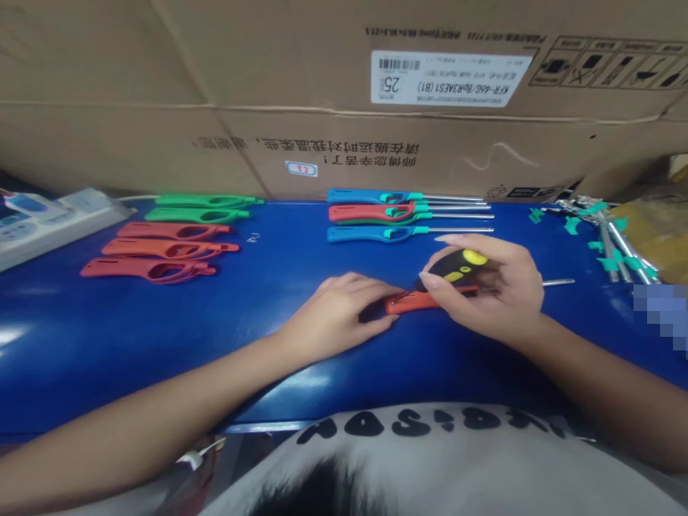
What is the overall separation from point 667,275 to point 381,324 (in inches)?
17.43

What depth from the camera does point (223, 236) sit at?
0.38 meters

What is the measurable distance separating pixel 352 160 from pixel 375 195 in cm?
7.7

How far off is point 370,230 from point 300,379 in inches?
10.23

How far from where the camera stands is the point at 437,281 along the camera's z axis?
0.15m

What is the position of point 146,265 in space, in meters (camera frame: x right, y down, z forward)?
(-0.254, 0.014, 0.348)

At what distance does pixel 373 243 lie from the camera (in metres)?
0.35

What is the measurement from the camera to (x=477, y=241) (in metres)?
0.13

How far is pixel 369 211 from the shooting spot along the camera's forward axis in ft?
1.14

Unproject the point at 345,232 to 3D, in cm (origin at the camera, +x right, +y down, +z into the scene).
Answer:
(0.5, -5.0, 34.8)

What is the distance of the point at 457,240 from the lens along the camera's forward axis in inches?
5.34

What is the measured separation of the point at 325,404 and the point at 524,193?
490mm

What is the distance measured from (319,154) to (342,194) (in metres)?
0.08

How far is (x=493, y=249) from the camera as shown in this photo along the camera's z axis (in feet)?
0.41

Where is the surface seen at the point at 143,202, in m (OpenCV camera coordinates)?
(-0.319, -0.120, 0.429)

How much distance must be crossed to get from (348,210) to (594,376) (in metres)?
0.36

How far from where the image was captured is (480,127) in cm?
25.0

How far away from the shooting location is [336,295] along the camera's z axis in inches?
9.31
